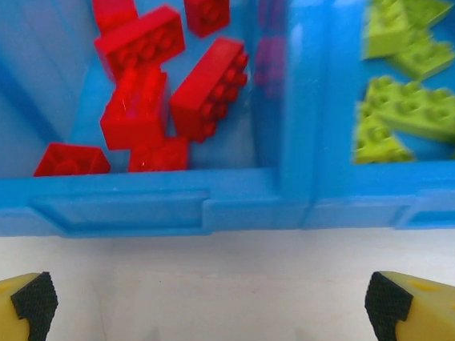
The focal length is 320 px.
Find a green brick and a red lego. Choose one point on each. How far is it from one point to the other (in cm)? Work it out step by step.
Green brick: at (413, 110), depth ≈ 18.6 cm
Red lego: at (207, 2), depth ≈ 23.8 cm
Offset across the image ≈ 15.3 cm
Depth offset = 23.8 − 18.6 = 5.2 cm
Total distance = √(offset across the image² + depth offset²) = √(15.3² + 5.2²) = 16.2 cm
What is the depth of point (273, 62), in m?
0.12
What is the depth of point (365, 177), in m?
0.12
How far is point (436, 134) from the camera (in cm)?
18.1
